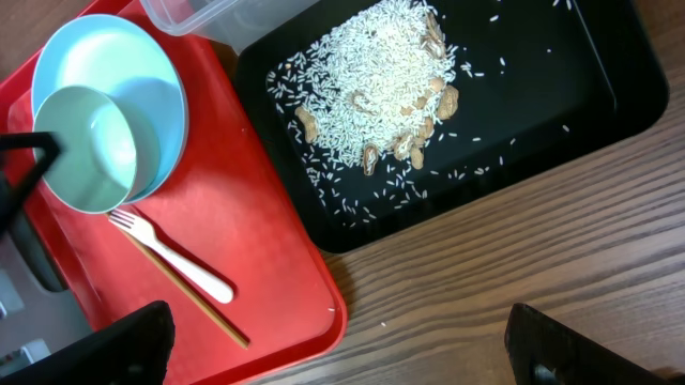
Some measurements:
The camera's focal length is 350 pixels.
- lateral correction for the black tray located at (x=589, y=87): right 19.0 cm
- TCP approach offset of the chopstick: 23.3 cm
- required lateral move for the chopstick: left
- required vertical fingertip shift to the black tray, wrist frame: up 3.5 cm
